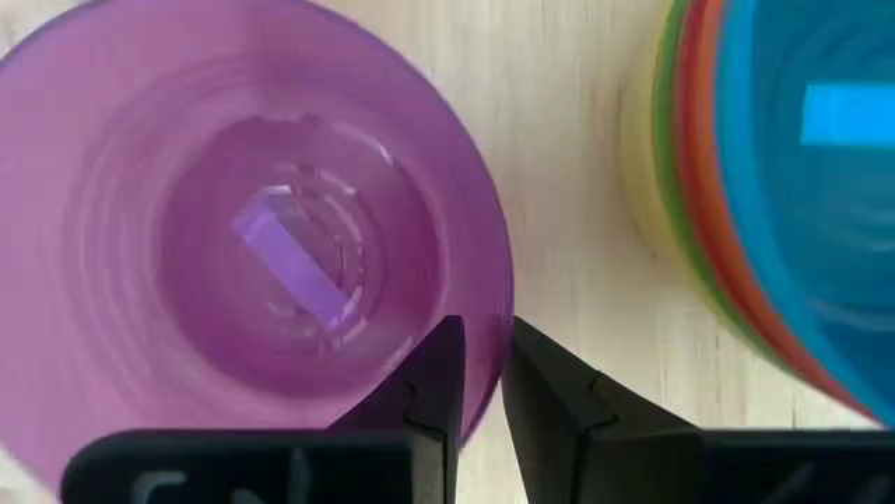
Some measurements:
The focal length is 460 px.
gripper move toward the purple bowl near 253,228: 6 centimeters to the left, 2 centimeters up, 3 centimeters forward.
